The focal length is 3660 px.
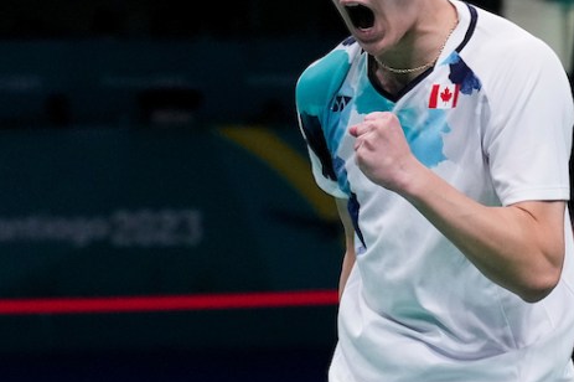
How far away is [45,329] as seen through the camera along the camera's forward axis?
27.8 meters

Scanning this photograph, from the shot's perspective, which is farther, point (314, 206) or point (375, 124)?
point (314, 206)

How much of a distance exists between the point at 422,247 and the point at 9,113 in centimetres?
2107

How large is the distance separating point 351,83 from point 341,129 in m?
0.08

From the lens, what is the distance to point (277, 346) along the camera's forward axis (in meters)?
28.2

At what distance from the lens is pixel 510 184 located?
213 inches

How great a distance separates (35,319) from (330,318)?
7.36 ft

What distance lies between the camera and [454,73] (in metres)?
5.62

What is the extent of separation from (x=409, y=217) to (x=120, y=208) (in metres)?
20.9

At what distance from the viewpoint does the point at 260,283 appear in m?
26.9

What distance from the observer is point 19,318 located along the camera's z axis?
27.5m

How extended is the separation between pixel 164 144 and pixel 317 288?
1547mm

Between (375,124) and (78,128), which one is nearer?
(375,124)

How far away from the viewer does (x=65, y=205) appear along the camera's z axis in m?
26.4

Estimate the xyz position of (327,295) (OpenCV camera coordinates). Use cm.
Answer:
(17, 43, 1513)

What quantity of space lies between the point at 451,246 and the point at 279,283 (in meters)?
21.3

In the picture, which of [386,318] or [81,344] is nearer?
[386,318]

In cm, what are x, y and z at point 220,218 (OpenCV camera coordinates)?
(-49, 20, 2678)

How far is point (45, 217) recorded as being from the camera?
26.3 m

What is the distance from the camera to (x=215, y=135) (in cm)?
2680

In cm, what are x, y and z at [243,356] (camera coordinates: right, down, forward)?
(-33, 126, 2778)
